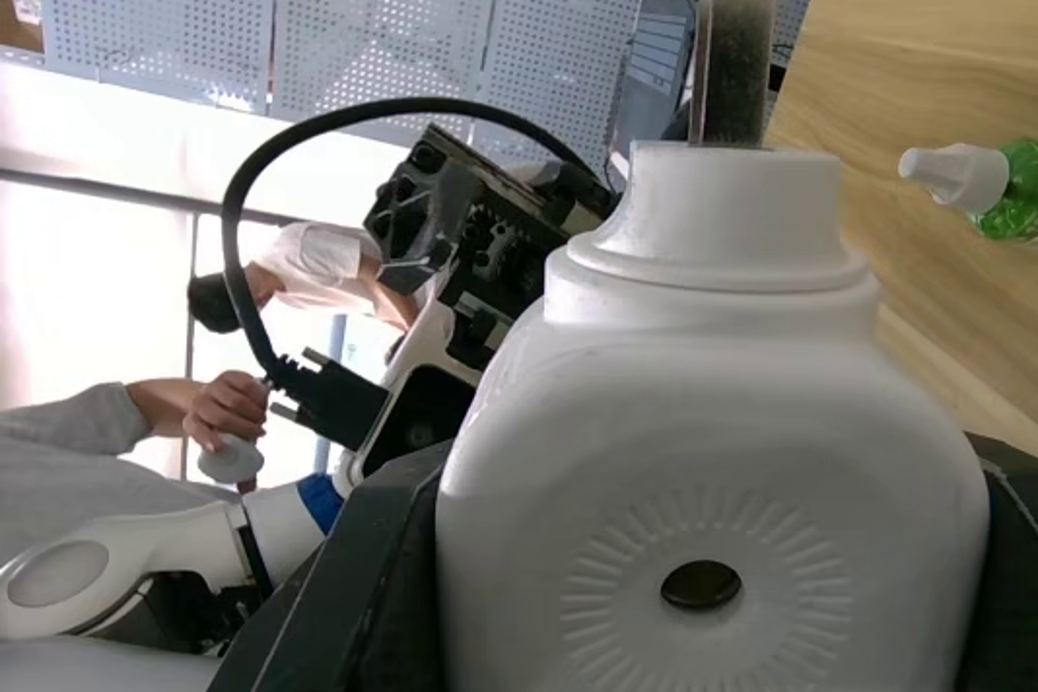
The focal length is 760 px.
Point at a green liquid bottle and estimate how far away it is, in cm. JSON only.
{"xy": [1025, 191], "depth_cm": 32.3}
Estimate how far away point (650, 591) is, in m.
0.077
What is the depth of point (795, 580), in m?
0.076
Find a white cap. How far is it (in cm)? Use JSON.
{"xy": [965, 175], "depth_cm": 32.0}
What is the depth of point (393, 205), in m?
0.208
